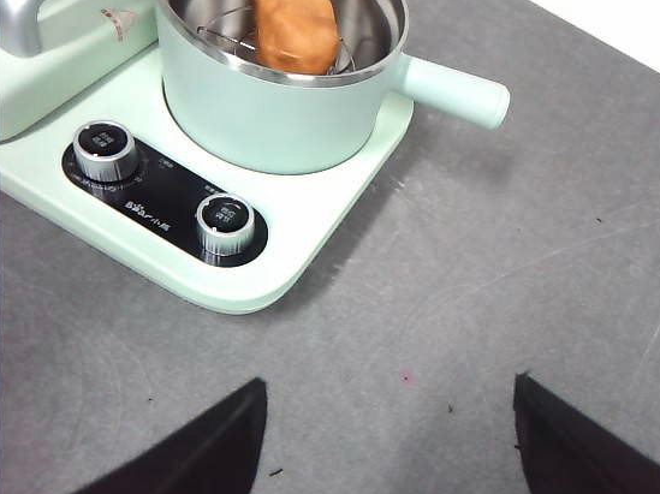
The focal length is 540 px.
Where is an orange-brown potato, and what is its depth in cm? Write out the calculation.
Position in the image: (298, 37)
Endpoints: (256, 26), (337, 26)
Span in pixels = 337 - 256 = 81 px
True span ≈ 5.1 cm
Depth = focal length * true span / span in pixels = 540 * 5.1 / 81 = 34.0 cm
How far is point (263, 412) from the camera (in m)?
0.120
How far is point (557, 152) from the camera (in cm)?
55.1
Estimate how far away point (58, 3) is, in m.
0.333
